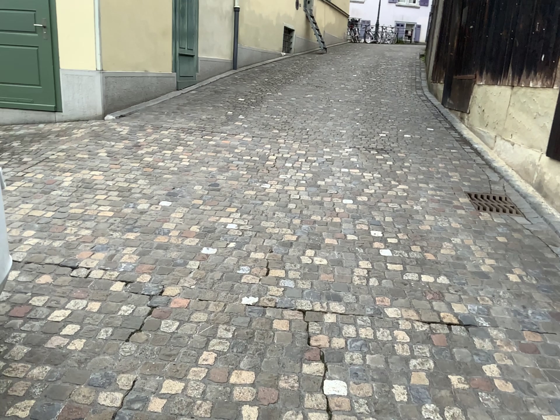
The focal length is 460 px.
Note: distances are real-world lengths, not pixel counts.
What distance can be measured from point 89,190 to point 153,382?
2425 mm

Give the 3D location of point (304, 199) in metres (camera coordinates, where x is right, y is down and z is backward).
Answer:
(0.25, -0.10, -4.05)

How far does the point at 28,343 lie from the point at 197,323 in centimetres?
77

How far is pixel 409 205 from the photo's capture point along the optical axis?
4.04 metres

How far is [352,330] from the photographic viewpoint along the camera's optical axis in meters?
2.38

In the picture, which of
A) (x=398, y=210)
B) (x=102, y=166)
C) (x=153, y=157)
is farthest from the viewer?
(x=153, y=157)

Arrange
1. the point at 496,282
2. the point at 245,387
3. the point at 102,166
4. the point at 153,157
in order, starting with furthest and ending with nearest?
the point at 153,157 > the point at 102,166 > the point at 496,282 > the point at 245,387

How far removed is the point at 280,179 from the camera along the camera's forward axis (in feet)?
14.7

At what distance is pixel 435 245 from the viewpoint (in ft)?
11.0

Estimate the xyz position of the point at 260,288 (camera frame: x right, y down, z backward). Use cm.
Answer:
(-9, 46, -270)

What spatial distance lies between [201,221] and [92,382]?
174cm

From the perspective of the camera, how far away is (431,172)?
4918mm

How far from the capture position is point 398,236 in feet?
11.4

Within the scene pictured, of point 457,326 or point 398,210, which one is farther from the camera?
point 398,210

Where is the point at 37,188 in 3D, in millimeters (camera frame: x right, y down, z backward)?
(-2008, -186, -3918)

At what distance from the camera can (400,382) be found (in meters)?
2.04

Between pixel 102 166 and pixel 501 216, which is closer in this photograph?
pixel 501 216

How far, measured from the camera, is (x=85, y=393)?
6.17 ft

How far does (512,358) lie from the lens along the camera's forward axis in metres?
2.24

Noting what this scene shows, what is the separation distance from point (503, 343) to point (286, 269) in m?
1.27

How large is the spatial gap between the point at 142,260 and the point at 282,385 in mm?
1344

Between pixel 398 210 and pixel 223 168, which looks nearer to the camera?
pixel 398 210

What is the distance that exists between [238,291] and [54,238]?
1.37 m
